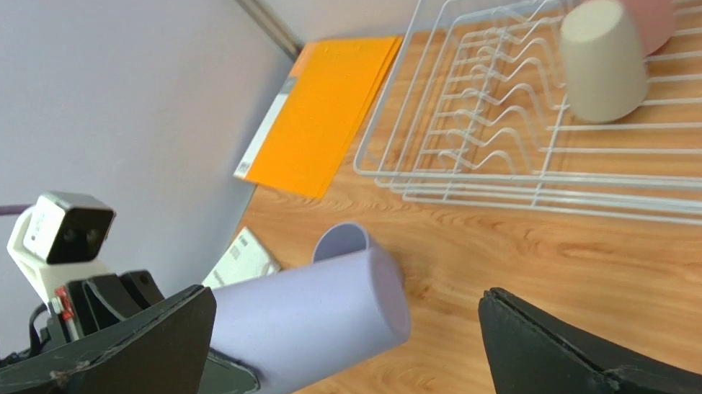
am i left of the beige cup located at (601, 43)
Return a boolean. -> true
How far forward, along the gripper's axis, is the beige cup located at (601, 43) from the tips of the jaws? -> 33.0 centimetres
